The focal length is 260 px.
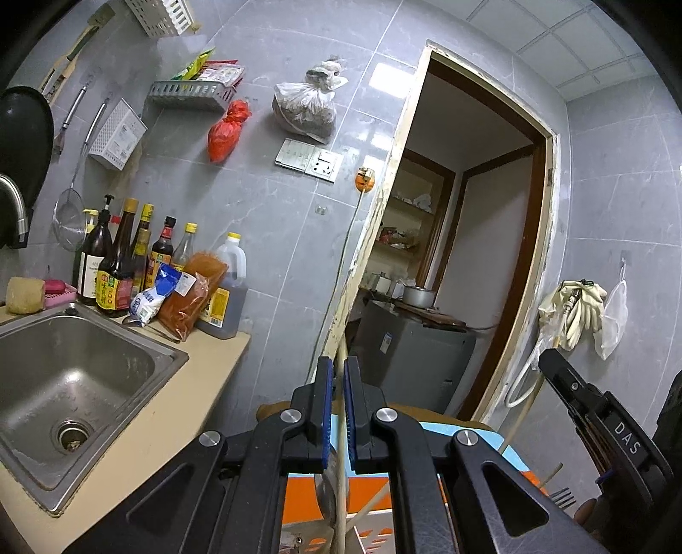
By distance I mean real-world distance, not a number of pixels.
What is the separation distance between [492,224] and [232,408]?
1.671 metres

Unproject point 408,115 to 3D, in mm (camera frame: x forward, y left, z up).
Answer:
(653, -221, 566)

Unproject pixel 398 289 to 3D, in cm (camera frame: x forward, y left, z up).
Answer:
(187.3, -44.5, 5.6)

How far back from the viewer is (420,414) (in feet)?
1.620

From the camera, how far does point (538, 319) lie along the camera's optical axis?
826mm

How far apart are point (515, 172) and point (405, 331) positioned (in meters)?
1.219

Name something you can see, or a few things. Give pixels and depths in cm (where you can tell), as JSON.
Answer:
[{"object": "pale wooden chopstick", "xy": [341, 448]}, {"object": "metal spoon", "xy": [327, 497]}, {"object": "open doorway", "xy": [469, 255], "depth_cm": 158.7}, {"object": "fork", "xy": [563, 497]}, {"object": "steel sink", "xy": [141, 354], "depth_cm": 37.4}]

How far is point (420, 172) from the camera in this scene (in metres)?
1.978

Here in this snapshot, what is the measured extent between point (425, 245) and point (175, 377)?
2.019 meters

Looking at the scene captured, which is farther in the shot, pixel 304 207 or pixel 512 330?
pixel 512 330

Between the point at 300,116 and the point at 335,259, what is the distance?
0.392 meters

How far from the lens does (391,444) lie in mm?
71

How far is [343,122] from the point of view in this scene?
2.066 feet

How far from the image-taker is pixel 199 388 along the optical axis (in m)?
0.371

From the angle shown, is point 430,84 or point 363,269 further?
point 430,84

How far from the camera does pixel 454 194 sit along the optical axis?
1907 millimetres

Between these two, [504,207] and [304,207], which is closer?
[304,207]

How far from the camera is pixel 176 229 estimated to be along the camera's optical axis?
614mm
